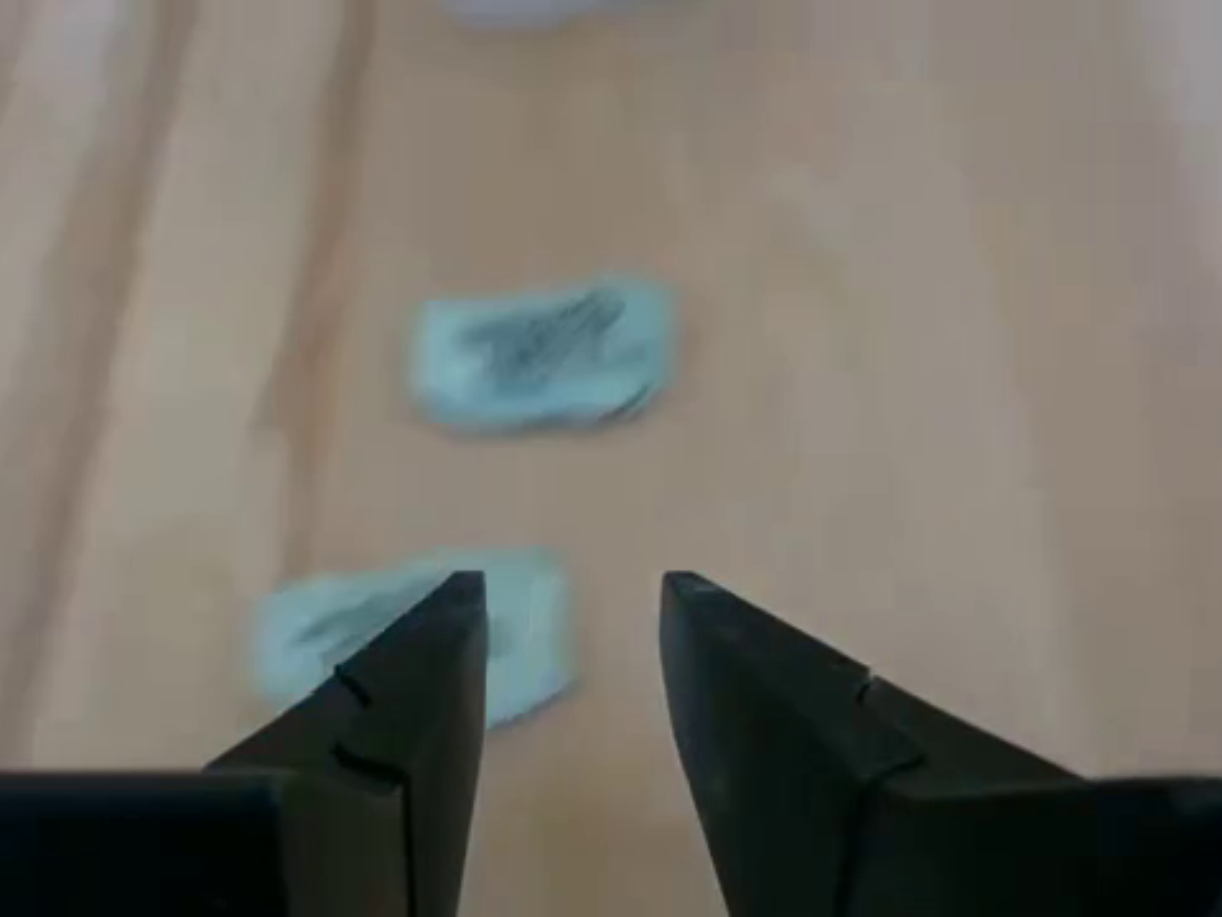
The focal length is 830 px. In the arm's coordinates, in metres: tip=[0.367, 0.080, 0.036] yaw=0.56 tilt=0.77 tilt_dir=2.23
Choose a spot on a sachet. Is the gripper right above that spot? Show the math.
Sachet: pixel (525, 632)
Where the gripper would land: (571, 658)
Error right in the picture ≈ -0.008 m
Error up in the picture ≈ 0.005 m
Picture right, in the arm's axes = (cos(yaw), sin(yaw)) = (cos(0.56), sin(0.56)) = (0.847, 0.531)
Picture up, in the arm's axes = (-sin(yaw), cos(yaw)) = (-0.531, 0.847)
Move = error right · picture right + error up · picture up = -0.008 · (0.847, 0.531) + 0.005 · (-0.531, 0.847) = (-0.009, 0.000) m
New position = tip + move = (0.367, 0.080) + (-0.009, 0.000) = (0.358, 0.080) m
Length of the move = √((-0.009)² + 0.000²) = 0.009 m
Lined up (within 0.02 m)? 0.009 < 0.02, so yes
